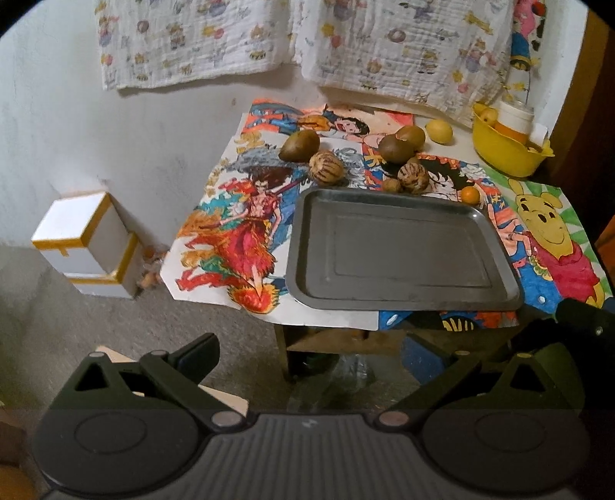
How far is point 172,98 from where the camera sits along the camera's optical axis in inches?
22.35

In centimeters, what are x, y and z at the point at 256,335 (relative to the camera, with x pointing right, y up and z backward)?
(-17.9, -23.5, -92.7)

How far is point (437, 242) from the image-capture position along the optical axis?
0.368m

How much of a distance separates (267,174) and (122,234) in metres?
0.830

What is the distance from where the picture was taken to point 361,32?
1.363 feet

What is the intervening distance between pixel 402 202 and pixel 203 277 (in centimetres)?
30.1

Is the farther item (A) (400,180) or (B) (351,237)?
(A) (400,180)

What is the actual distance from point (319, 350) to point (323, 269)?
1.078 feet

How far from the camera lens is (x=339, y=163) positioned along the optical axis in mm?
411

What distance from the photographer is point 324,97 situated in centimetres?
54.9

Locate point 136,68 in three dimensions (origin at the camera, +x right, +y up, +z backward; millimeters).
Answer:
(-423, 482, -472)

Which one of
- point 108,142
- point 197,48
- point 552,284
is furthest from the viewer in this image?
point 108,142

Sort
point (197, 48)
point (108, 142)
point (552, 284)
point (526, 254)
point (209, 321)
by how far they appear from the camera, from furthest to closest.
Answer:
point (209, 321) → point (108, 142) → point (197, 48) → point (526, 254) → point (552, 284)

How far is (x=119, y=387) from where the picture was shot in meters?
0.062

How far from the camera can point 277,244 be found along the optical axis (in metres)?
0.362

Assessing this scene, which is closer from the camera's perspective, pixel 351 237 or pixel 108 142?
pixel 351 237

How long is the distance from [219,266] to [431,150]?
48.9 centimetres

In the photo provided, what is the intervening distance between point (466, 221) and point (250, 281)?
337 mm

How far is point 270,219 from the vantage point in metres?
0.388

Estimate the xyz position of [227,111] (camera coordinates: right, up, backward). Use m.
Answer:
(-0.203, 0.382, -0.609)

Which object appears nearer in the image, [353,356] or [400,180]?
[400,180]

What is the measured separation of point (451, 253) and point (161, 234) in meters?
1.012

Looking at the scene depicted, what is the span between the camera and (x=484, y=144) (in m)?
0.483
